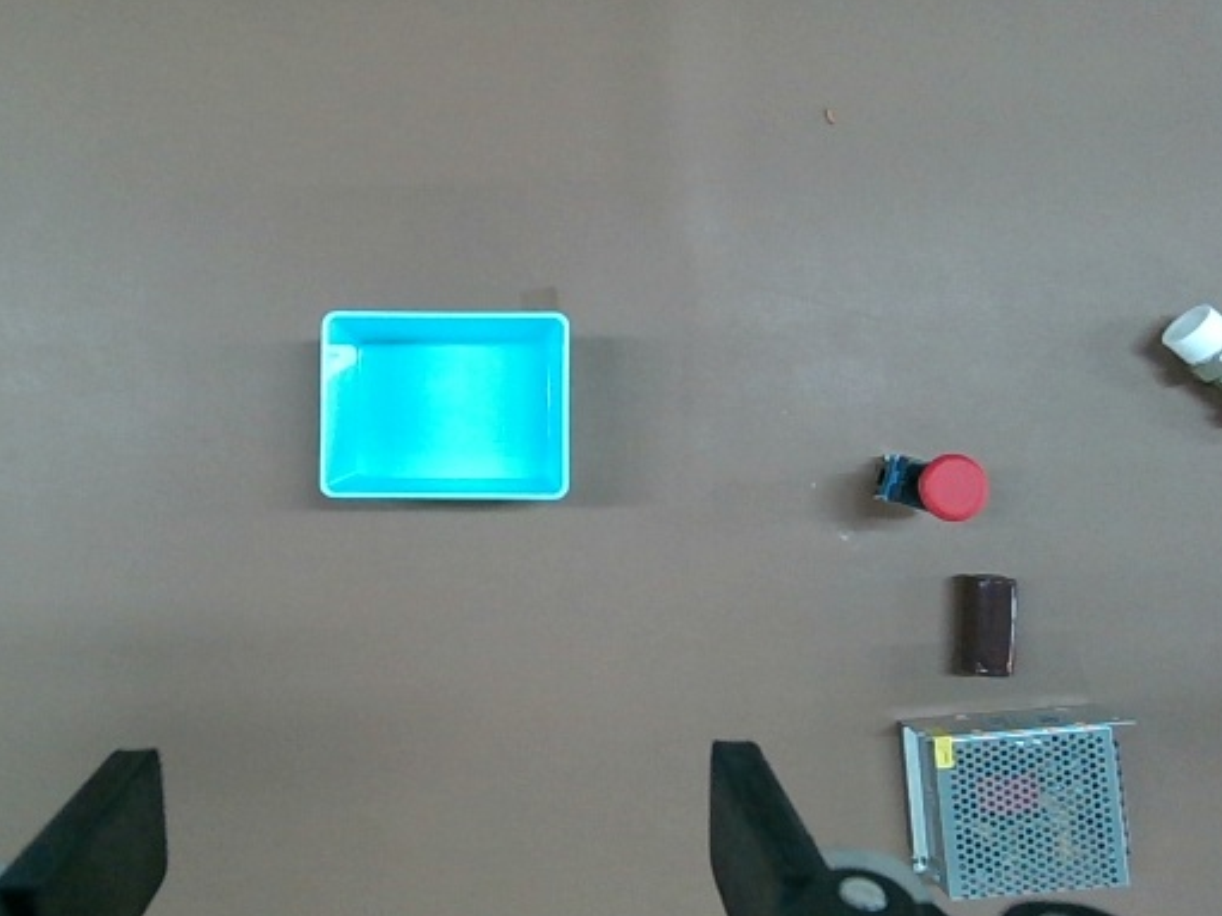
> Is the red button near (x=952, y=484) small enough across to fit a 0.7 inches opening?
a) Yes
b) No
b) No
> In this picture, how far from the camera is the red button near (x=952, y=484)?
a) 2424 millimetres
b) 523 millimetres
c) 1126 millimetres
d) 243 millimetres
b) 523 millimetres
